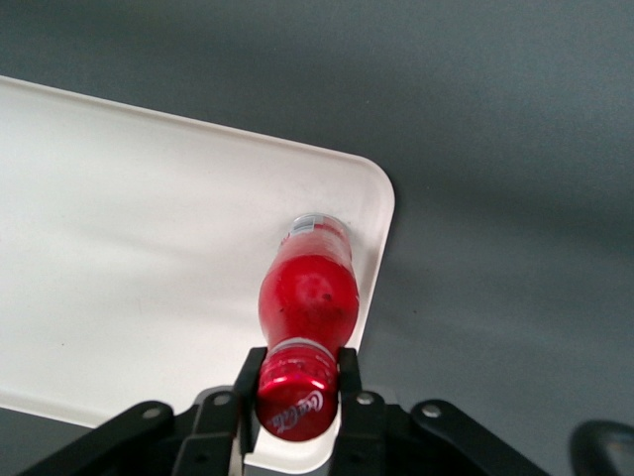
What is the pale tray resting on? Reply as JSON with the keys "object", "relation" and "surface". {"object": "pale tray", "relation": "on", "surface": "dark grey surface"}
Let me know how far beyond the small red coke bottle at (308,302) the cream-white tray at (150,249) sits along the viewing direction. Answer in a sentence. From the camera, the cream-white tray at (150,249) is more distant than the small red coke bottle at (308,302) by 14.9 cm.
depth from camera for the spot at pixel (416,254)
Answer in a sentence. From the lens, the spot at pixel (416,254) is about 30.5 cm away.
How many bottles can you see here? There is one bottle.
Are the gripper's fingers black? Yes, they are black.
Estimate depth: the spot at pixel (85,442). Answer in a sentence. The spot at pixel (85,442) lies at roughly 9.1 cm from the camera.
